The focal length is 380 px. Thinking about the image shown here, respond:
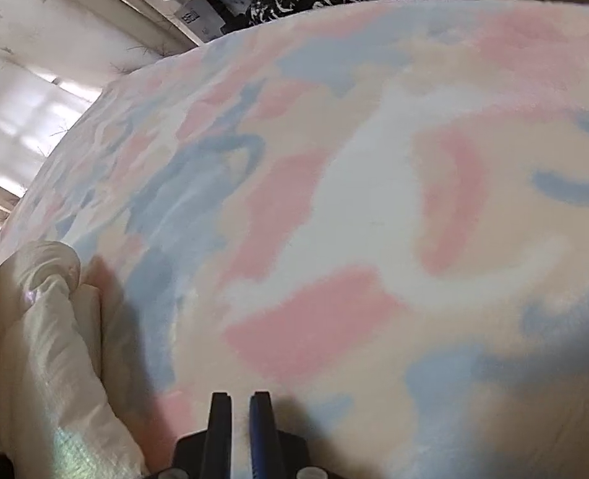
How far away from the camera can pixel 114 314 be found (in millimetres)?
239

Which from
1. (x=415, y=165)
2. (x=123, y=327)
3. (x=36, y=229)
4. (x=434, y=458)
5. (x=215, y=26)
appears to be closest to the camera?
(x=434, y=458)

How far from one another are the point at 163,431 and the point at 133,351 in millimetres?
63

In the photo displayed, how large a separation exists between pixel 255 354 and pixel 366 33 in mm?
215

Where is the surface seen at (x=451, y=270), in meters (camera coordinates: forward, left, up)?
(0.108, -0.048, -0.008)

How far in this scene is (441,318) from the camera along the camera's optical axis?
10.1 centimetres

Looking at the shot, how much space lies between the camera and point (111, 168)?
1.439 feet

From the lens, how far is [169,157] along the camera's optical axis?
0.313 metres

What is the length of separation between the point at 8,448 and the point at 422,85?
242mm

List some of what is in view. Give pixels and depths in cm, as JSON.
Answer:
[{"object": "pastel fleece blanket", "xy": [422, 187], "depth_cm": 13.3}]

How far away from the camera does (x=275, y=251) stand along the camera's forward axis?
16.3cm

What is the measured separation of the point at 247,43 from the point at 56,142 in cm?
110.7

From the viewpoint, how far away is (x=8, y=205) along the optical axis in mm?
1075

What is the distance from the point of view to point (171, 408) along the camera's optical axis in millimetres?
153

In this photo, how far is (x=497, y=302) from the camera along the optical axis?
0.093m

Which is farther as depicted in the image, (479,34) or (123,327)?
(123,327)

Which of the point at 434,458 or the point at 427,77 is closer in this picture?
the point at 434,458

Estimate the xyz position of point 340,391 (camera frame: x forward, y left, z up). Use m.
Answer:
(0.107, -0.015, -0.045)
